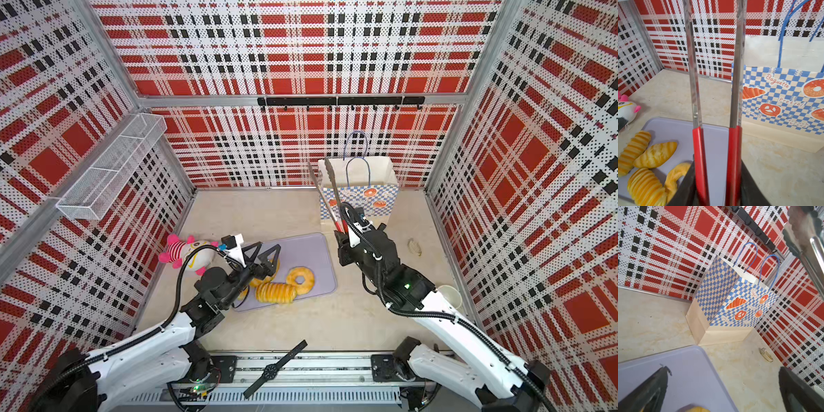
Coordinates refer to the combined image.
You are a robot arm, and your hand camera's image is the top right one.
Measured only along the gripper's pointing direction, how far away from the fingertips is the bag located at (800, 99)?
Approx. 16.7 cm.
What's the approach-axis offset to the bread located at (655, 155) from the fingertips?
Approx. 19.9 cm.
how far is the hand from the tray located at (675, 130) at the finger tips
Approx. 42.3 cm.
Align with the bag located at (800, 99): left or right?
Right.
